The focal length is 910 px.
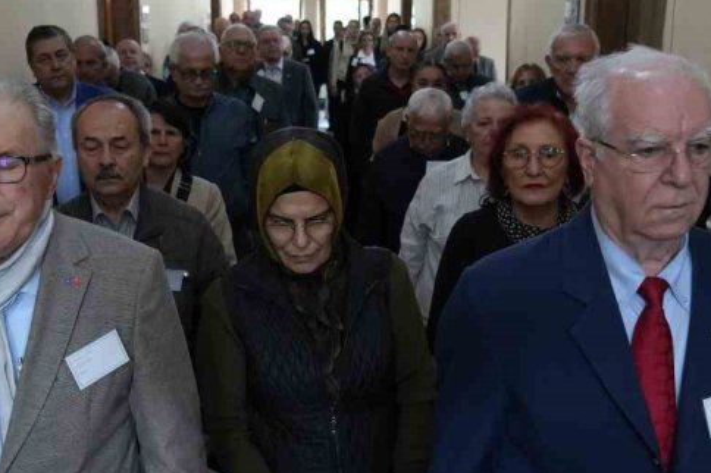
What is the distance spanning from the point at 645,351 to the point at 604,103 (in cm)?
44

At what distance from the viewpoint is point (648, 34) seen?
493 cm

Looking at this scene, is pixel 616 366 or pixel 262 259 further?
pixel 262 259

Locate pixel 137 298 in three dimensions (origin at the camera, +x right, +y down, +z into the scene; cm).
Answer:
(-41, 12, 169)

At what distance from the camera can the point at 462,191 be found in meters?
3.52

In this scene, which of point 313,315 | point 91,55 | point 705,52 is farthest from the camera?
point 91,55

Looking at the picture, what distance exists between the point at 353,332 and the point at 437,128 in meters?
2.16

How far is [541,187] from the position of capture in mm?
2871

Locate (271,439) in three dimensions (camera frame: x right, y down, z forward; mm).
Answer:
(-205, 492, 2182)

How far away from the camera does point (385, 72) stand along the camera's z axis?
708 centimetres

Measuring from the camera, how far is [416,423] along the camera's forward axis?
2229 millimetres

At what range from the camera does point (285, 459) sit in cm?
216

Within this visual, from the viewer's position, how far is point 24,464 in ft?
5.24

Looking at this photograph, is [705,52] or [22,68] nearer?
[705,52]

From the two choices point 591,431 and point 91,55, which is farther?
point 91,55

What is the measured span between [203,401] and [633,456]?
42.2 inches

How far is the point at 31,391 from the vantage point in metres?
1.59

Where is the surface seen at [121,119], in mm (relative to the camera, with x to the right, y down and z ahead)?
(-747, -371, 2865)

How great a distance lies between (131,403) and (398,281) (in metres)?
0.79

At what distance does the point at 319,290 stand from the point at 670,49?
2806 mm

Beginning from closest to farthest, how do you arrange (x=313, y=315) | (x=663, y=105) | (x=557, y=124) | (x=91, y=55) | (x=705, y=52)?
(x=663, y=105) → (x=313, y=315) → (x=557, y=124) → (x=705, y=52) → (x=91, y=55)

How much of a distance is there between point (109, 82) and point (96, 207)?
313 centimetres

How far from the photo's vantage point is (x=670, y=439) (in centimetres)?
161
